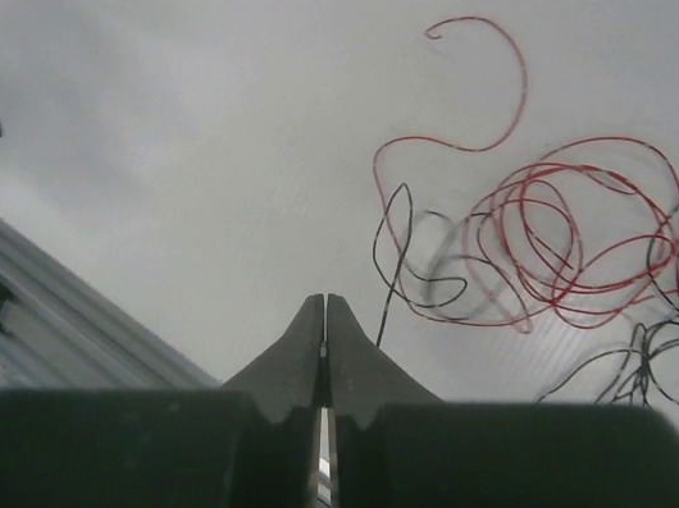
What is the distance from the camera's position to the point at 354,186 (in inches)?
13.80

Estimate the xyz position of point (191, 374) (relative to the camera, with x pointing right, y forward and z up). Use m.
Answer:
(-0.114, 0.382, -0.093)

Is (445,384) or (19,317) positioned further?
(19,317)

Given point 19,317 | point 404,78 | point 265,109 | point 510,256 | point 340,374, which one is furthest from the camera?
point 19,317

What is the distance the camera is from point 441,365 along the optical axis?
0.331m

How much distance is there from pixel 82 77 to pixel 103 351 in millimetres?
233

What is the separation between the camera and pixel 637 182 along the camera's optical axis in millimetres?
303

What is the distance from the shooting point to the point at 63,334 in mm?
416

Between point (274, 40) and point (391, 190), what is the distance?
14.5cm

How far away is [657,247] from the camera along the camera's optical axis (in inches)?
11.76

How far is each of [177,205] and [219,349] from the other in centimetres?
11.7

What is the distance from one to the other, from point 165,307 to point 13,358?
0.540 feet

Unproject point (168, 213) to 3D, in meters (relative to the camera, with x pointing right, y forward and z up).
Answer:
(-0.135, 0.391, 0.032)

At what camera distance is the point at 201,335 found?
1.248 feet

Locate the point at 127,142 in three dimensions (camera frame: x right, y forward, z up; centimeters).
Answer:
(-17.4, 40.3, 9.1)

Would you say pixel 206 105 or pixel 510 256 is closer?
pixel 510 256

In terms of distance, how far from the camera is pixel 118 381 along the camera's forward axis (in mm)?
399

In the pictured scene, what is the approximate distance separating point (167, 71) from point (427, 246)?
24.9 cm

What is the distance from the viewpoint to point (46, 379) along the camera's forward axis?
419 mm

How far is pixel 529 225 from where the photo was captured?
318mm

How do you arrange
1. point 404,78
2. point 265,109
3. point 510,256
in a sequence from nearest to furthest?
point 510,256
point 404,78
point 265,109

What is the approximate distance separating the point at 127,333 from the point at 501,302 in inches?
11.34

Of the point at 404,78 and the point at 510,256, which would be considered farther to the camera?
the point at 404,78
